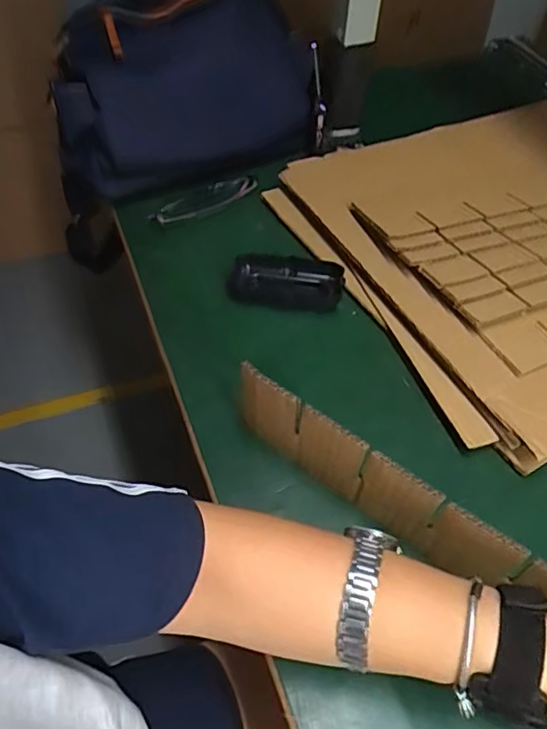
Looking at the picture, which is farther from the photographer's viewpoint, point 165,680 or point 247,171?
point 247,171

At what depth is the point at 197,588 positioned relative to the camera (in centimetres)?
31.3

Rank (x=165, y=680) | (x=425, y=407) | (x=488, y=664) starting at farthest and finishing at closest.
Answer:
1. (x=165, y=680)
2. (x=425, y=407)
3. (x=488, y=664)

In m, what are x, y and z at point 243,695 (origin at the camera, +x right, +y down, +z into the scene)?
(-0.031, 0.341, 0.573)

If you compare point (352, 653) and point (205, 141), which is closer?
point (352, 653)

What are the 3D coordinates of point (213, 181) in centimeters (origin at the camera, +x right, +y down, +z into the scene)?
(-6.7, -20.7, 62.7)

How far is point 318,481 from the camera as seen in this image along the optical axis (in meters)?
0.442

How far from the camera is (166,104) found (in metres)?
0.671

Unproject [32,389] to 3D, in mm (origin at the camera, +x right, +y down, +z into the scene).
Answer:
(-575, 61, 1325)

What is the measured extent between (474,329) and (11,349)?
1.151 m

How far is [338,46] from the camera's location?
0.656m

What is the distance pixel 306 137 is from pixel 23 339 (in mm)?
908

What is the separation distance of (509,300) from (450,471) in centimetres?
16.7

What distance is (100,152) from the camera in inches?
24.29

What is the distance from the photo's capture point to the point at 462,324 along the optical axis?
0.504 m

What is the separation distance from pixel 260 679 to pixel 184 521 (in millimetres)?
346

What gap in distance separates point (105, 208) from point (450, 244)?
41.6 cm

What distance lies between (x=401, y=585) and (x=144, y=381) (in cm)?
100.1

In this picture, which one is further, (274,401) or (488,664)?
(274,401)

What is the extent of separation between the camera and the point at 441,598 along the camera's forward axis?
0.291m

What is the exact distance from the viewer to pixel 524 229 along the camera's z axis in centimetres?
56.3

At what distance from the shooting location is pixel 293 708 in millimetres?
351

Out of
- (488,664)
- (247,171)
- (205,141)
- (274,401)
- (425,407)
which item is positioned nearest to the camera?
(488,664)
